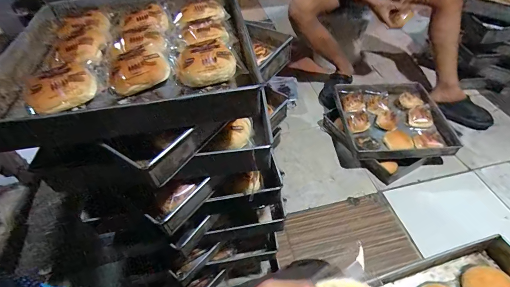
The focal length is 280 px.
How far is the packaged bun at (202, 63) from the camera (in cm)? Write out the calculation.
Endpoints: (176, 63), (236, 63)
Real span: about 10.4 cm
Apparent span = 236 - 176 = 60 px
Depth = focal length * real span / apparent span = 280 * 10.4 / 60 = 48.5 cm
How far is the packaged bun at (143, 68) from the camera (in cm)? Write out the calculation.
Endpoints: (108, 82), (167, 58)
Real span: about 10.6 cm
Apparent span = sqrt((167 - 108)^2 + (82 - 58)^2) = 64 px
Depth = focal length * real span / apparent span = 280 * 10.6 / 64 = 46.4 cm
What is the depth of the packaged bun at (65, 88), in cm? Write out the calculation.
Endpoints: (24, 101), (95, 76)
Real span: about 12.1 cm
Apparent span = sqrt((95 - 24)^2 + (101 - 76)^2) = 75 px
Depth = focal length * real span / apparent span = 280 * 12.1 / 75 = 45.2 cm
